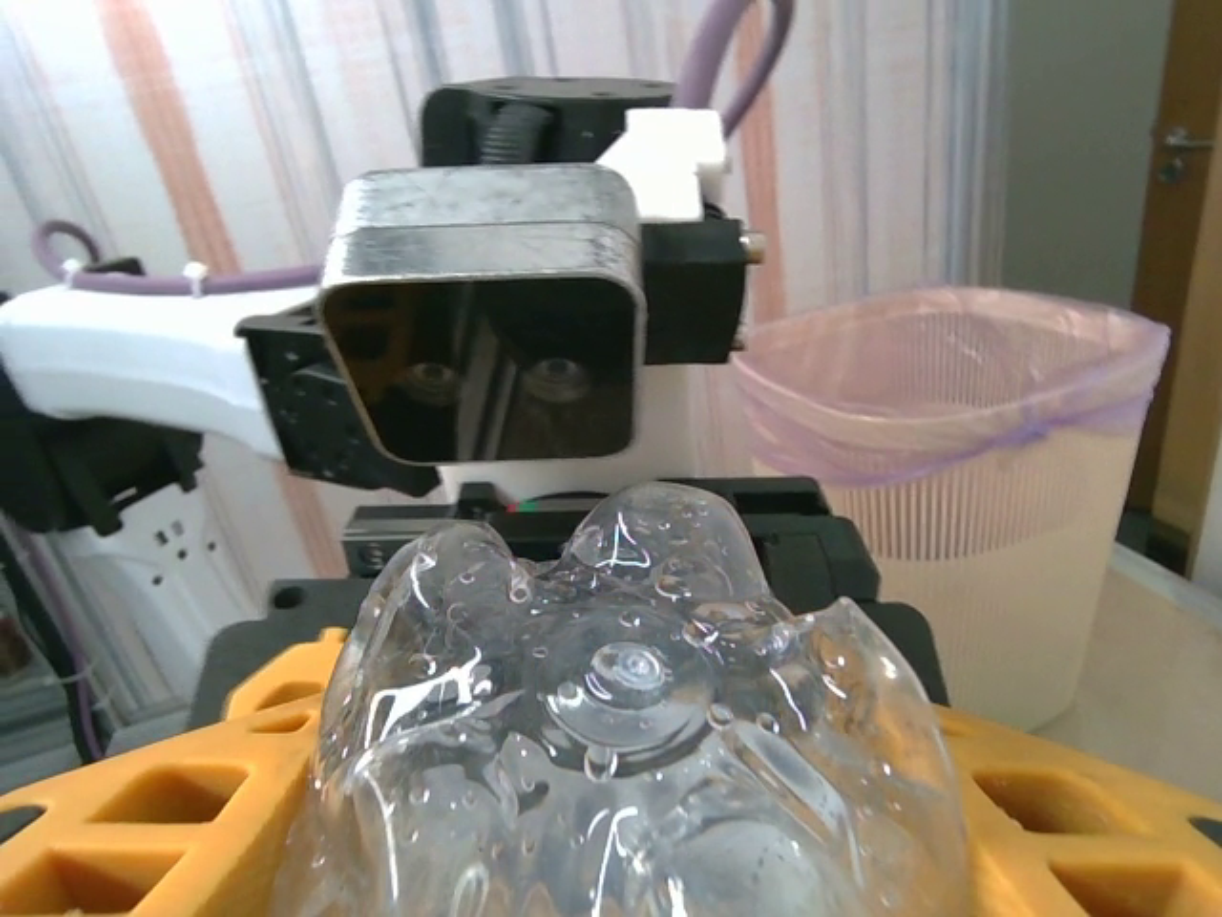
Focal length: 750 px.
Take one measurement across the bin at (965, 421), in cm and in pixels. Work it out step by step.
Physical size ~ 25.7 cm
Edges: (751, 433), (1113, 530)
Apparent size = sqrt((1113 - 751)**2 + (530 - 433)**2) = 375 px
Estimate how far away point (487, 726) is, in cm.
6.2
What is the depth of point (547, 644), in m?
0.068
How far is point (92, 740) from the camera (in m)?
0.718
